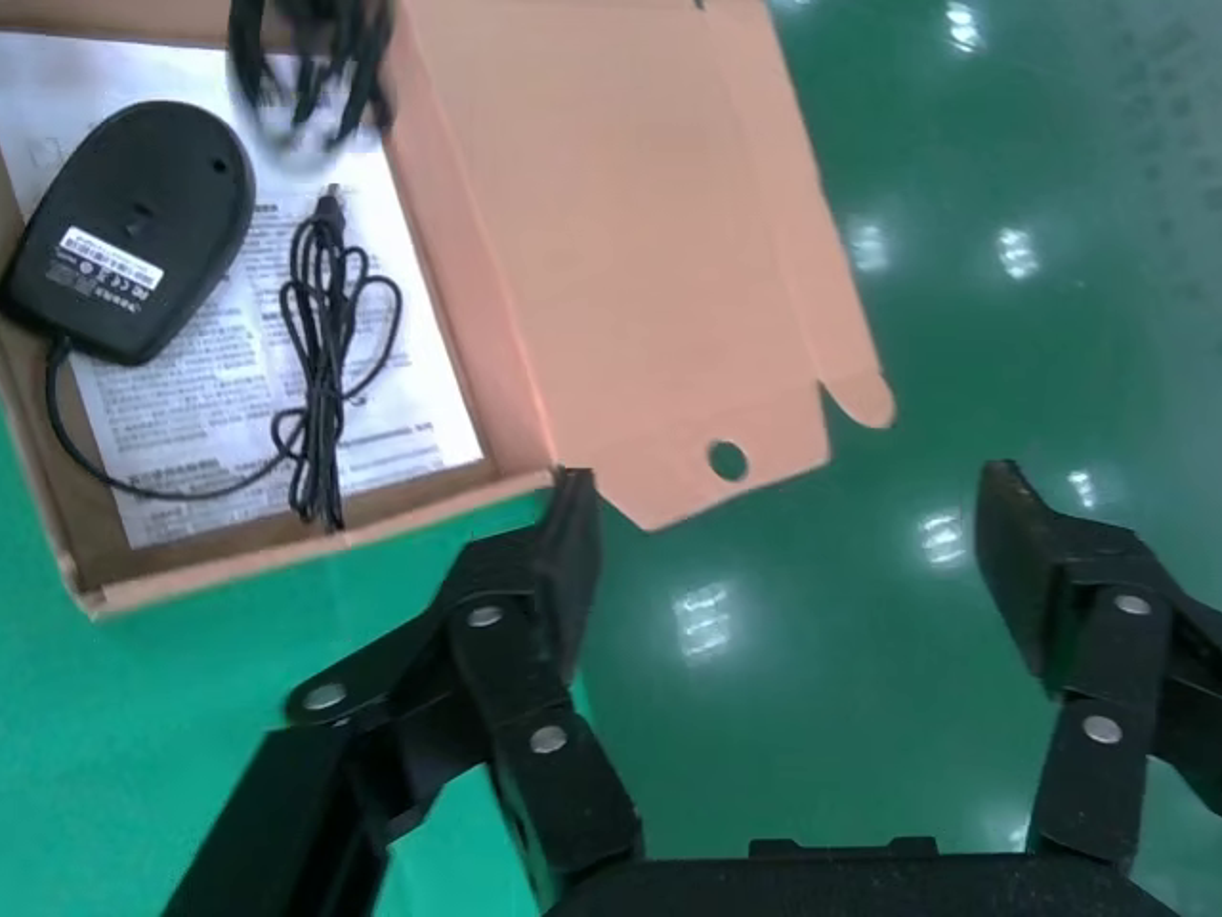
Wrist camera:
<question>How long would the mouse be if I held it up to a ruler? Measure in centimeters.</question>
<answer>10.8cm or so.</answer>
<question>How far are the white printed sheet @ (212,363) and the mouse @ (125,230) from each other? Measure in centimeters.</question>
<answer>Roughly 5.8cm in a straight line.</answer>
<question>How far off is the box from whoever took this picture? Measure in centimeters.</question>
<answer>Around 42.2cm.</answer>
